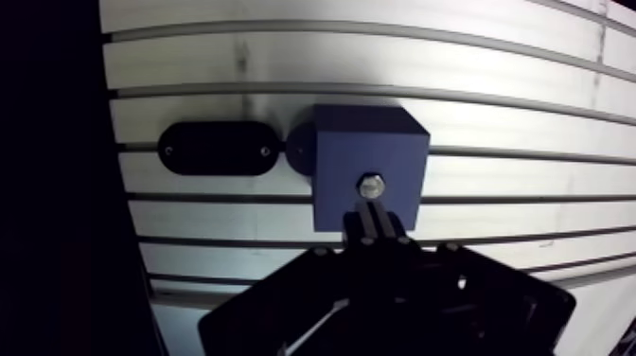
Looking at the picture, what's the actual width of the black oval holder?
A: 4.5 centimeters
B: 2.1 centimeters
A
Depth estimate for the slotted table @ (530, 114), please.
A: 101.2 centimeters
B: 28.8 centimeters
C: 66.5 centimeters
D: 43.8 centimeters
B
What is the real-world size of the black oval holder at its longest?
A: 10.8 centimeters
B: 43.4 centimeters
C: 17.2 centimeters
D: 27.3 centimeters
A
Need to know the nearer one: the black oval holder or the blue block.
A: the blue block
B: the black oval holder
A
